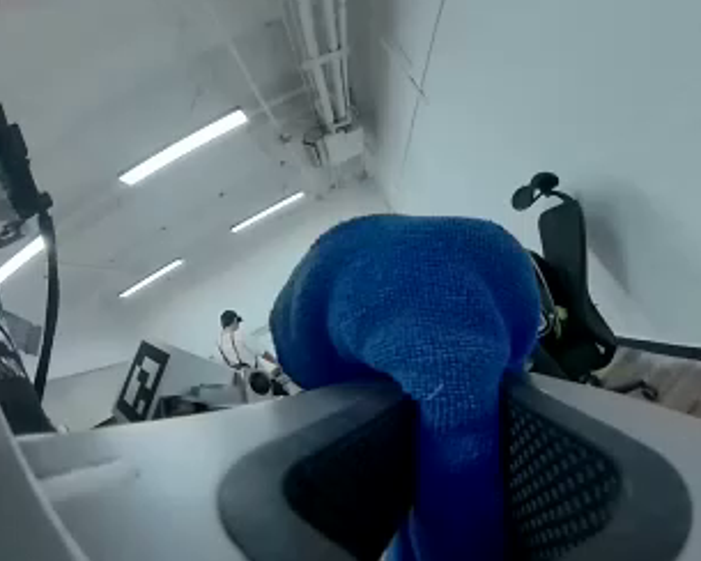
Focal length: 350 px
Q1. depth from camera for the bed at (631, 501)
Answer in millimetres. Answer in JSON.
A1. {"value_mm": null}

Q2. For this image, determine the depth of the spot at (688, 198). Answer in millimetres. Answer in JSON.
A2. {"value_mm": 750}

